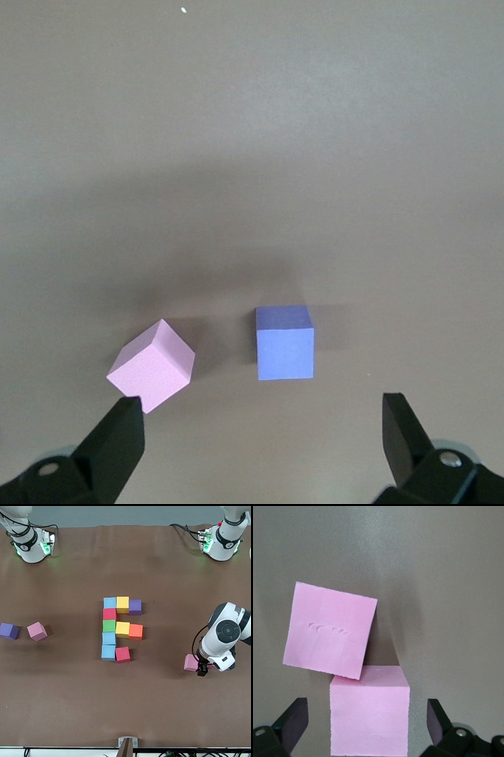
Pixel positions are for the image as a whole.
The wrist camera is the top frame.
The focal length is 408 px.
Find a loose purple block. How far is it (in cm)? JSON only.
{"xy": [285, 341], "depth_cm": 42.5}
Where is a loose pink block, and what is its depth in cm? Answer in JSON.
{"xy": [152, 367], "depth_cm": 41.4}
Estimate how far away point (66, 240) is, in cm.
43.0
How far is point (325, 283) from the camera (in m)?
0.47
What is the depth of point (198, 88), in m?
0.40
